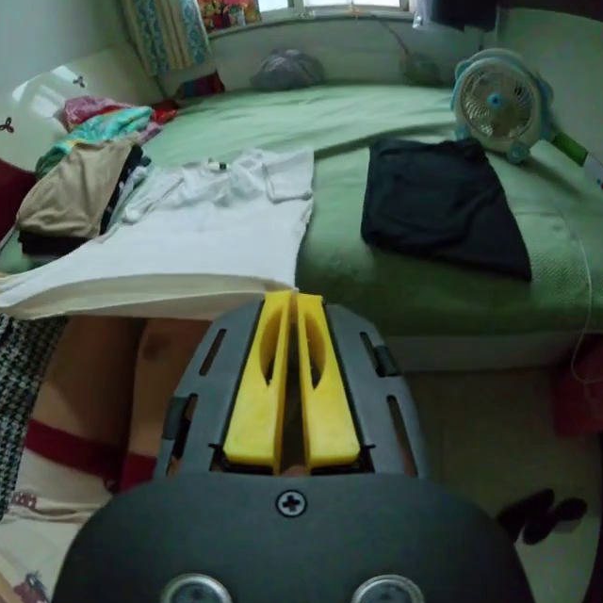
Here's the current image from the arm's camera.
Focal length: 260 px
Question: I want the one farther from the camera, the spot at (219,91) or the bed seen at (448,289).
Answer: spot at (219,91)

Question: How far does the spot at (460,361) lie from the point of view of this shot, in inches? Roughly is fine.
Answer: 28

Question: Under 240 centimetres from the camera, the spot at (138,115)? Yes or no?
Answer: yes

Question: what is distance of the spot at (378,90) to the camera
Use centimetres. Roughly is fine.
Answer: 114

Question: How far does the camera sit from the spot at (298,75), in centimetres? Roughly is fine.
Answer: 130

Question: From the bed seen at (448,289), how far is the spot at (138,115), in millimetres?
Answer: 1526

